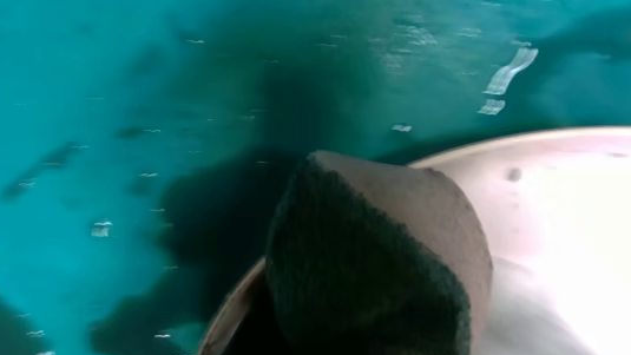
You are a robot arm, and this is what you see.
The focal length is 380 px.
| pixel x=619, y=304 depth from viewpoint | 10.2 cm |
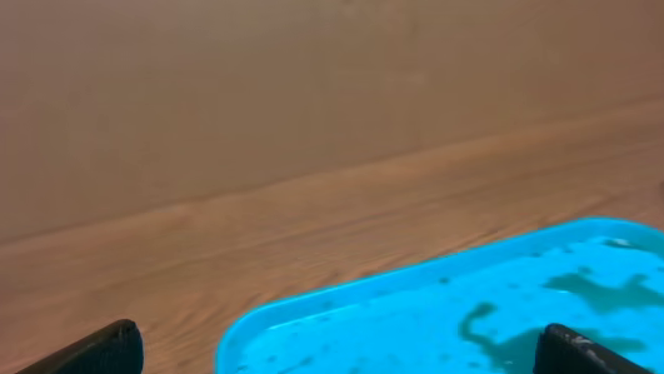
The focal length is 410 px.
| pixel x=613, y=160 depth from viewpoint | 54.4 cm |
